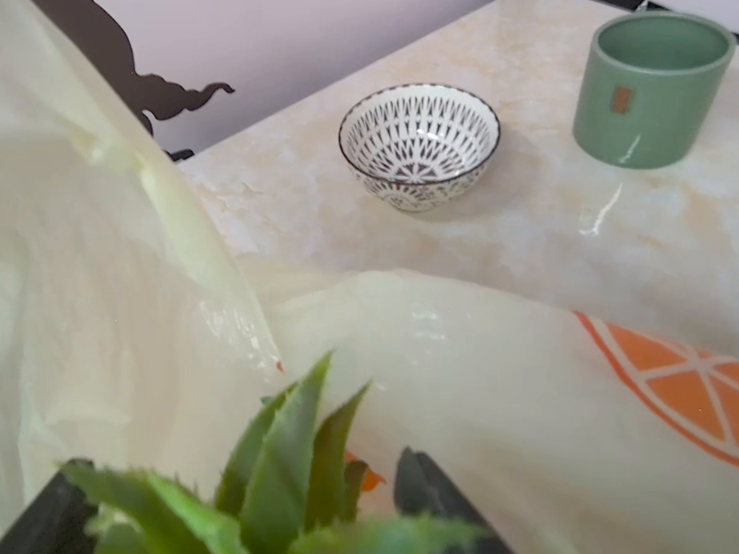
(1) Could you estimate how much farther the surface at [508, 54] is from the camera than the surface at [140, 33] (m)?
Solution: 0.106
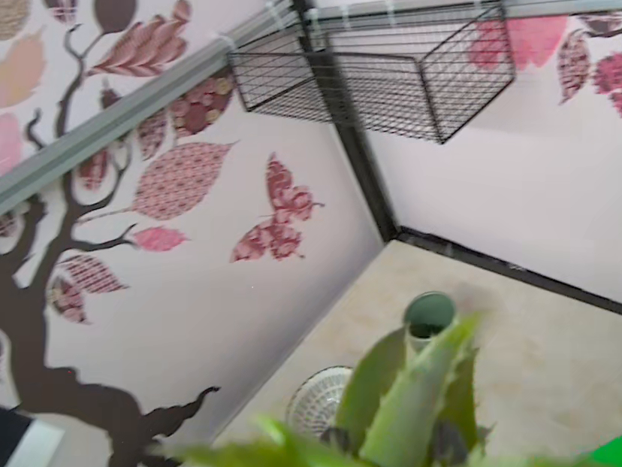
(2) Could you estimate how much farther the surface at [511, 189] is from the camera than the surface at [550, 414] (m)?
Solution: 0.110
